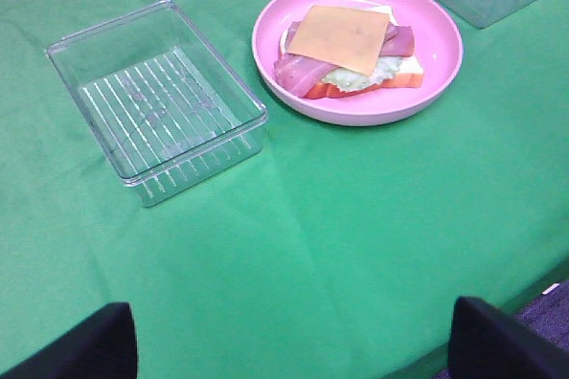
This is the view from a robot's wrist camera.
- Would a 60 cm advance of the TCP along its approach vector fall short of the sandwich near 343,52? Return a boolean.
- false
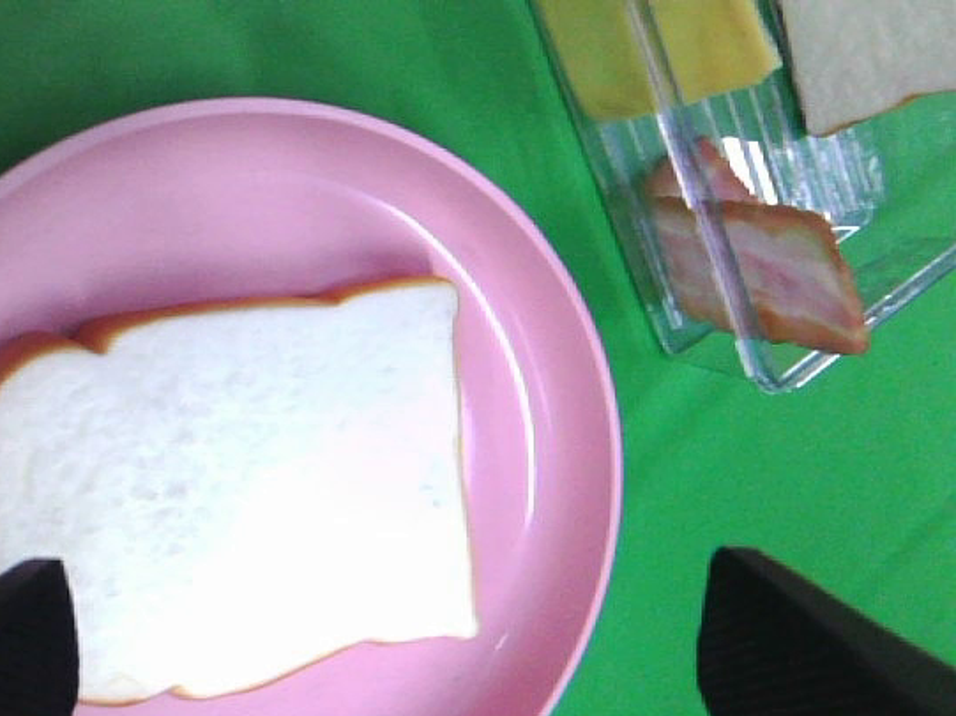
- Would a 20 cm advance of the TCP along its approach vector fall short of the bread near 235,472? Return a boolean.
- false
